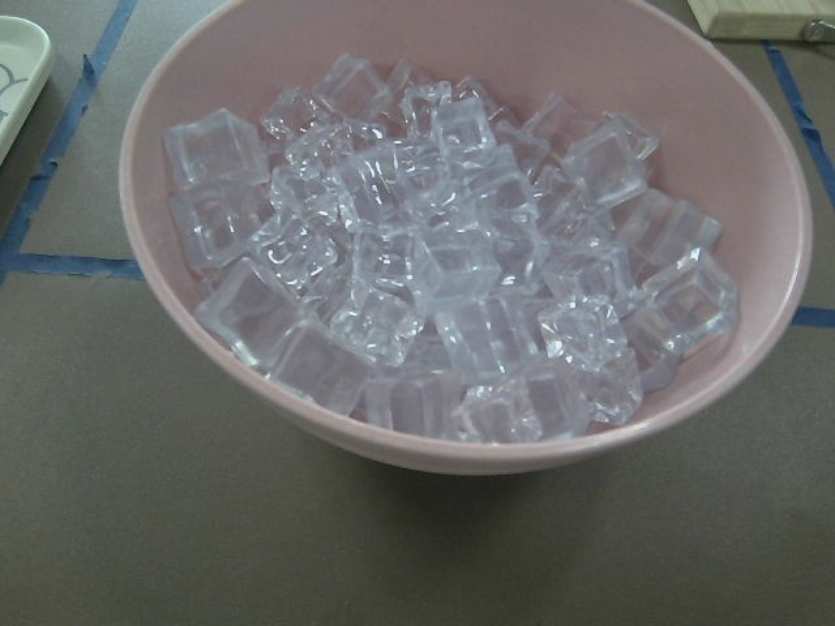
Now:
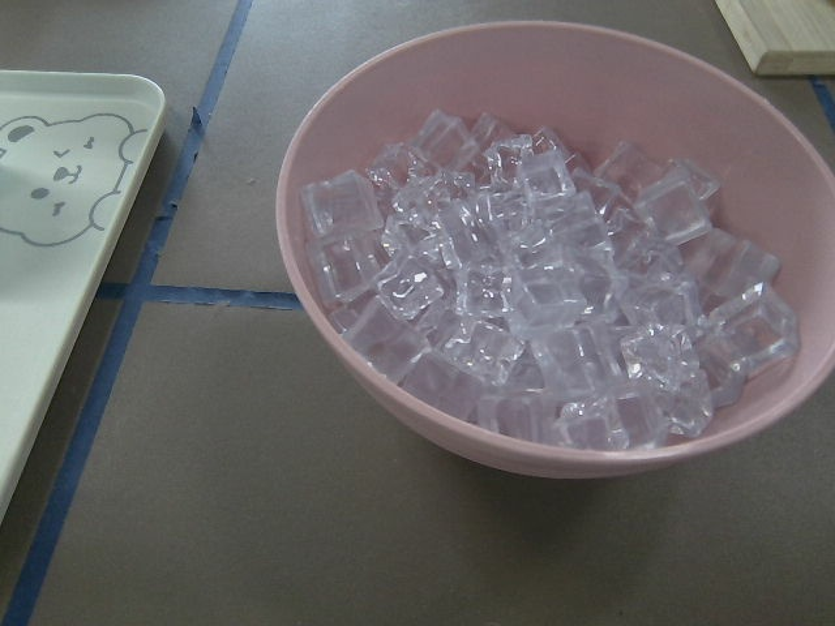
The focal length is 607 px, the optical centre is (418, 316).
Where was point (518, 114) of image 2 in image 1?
[437, 59]
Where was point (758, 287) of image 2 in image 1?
[695, 253]
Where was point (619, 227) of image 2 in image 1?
[548, 189]
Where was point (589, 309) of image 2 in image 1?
[509, 279]
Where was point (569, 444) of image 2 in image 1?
[473, 435]
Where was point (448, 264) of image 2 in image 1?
[347, 225]
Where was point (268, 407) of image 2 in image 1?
[146, 393]
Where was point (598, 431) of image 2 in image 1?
[500, 419]
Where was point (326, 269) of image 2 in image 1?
[198, 229]
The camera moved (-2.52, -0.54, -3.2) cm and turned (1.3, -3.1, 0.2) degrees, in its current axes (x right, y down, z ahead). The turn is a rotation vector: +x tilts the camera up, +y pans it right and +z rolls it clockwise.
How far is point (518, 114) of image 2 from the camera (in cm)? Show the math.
Match in image 1: (437, 59)
Lens distortion: small
Without the rotation = (437, 59) rotated by (-1.3, 3.1, -0.2) degrees = (469, 74)
Shift in x = 469 − 518 = -49 px
Pixels from centre = 469 − 418 = 51 px
Depth = (focal length × move right − pixels from centre × move ahead) / shift = (607 × (-2.52) − 51 × (-3.2)) / (-49) = (-1529.64 − (-163.2)) / (-49) = -1366.44 / (-49) = 27.9 cm
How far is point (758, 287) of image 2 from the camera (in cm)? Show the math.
Match in image 1: (695, 253)
Lens distortion: small
Without the rotation = (695, 253) rotated by (-1.3, 3.1, -0.2) degrees = (735, 264)
Shift in x = 735 − 758 = -23 px
Pixels from centre = 735 − 418 = 317 px
Depth = (focal length × move right − pixels from centre × move ahead) / shift = (607 × (-2.52) − 317 × (-3.2)) / (-23) = (-1529.64 − (-1014.4)) / (-23) = -515.24 / (-23) = 22.4 cm
